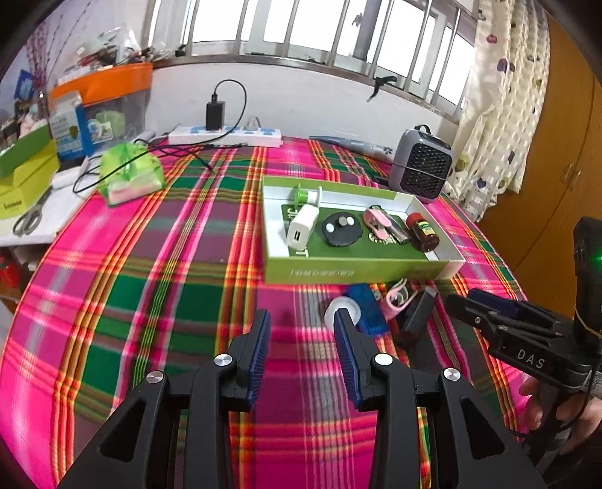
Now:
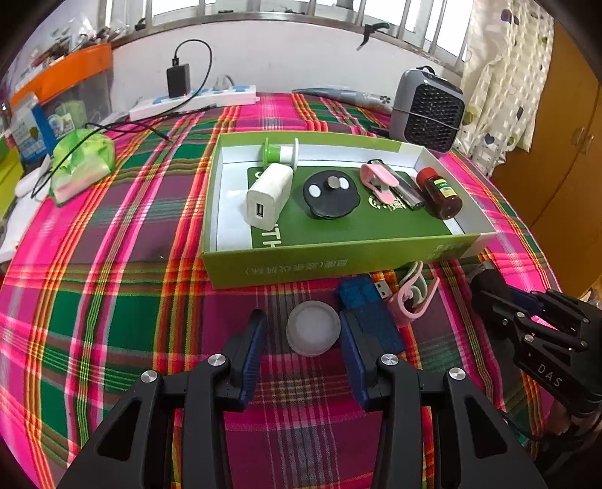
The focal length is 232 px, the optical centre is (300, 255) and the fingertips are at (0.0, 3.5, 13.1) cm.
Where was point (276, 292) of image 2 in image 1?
[306, 289]
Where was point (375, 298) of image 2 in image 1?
[371, 299]
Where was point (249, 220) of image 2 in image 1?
[288, 242]
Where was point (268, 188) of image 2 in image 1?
[305, 221]
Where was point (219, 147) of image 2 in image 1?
[262, 185]
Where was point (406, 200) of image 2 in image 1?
[396, 237]
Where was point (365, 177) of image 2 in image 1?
[367, 219]
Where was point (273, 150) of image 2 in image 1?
[303, 194]
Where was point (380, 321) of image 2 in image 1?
[374, 314]
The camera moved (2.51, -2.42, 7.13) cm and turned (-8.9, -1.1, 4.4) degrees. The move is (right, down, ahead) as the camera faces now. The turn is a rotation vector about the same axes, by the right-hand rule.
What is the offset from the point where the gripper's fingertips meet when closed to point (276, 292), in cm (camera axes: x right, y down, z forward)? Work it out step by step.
Same point in image 1: (306, 289)
Lens distortion: small
With the camera's turn undone = (306, 289) rotated by (8.9, 1.1, -4.4) degrees = (312, 252)
Shift in y = 252 - 292 = -40 px
Pixels from centre = 252 - 255 = -3 px
Depth = (focal length · move down - pixels from centre · move ahead) / shift = (232 · (-2.42) - (-3) · 7.13) / (-40) = (-561.44 - (-21.39)) / (-40) = -540.05 / (-40) = 13.5 cm
Right of the camera = (x - centre x) · depth / focal length = (276 - 300) · 13.5 / 232 = -1.4 cm
Down from the camera = (y - centre y) · depth / focal length = (292 - 255) · 13.5 / 232 = 2.2 cm
Offset = (right, down, depth) - fingertips = (-1.4, 2.2, 13.5) - (0.0, 3.5, 13.1) = (-1.4, -1.3, 0.4) cm
Between the fingers? maybe
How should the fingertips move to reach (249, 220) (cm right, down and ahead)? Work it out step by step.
Same point in image 1: (288, 242)
Lens distortion: small
With the camera's turn undone = (288, 242) rotated by (8.9, 1.1, -4.4) degrees = (290, 206)
Shift in x = 290 - 249 = 41 px
Pixels from centre = 290 - 300 = -10 px
Depth = (focal length · move right - pixels from centre · move ahead) / shift = (232 · 2.51 - (-10) · 7.13) / 41 = (582.32 - (-71.3)) / 41 = 653.62 / 41 = 15.9 cm
Right of the camera = (x - centre x) · depth / focal length = (249 - 300) · 15.9 / 232 = -3.5 cm
Down from the camera = (y - centre y) · depth / focal length = (220 - 255) · 15.9 / 232 = -2.4 cm
Offset = (right, down, depth) - fingertips = (-3.5, -2.4, 15.9) - (0.0, 3.5, 13.1) = (-3.5, -5.9, 2.8) cm
Between the fingers? no
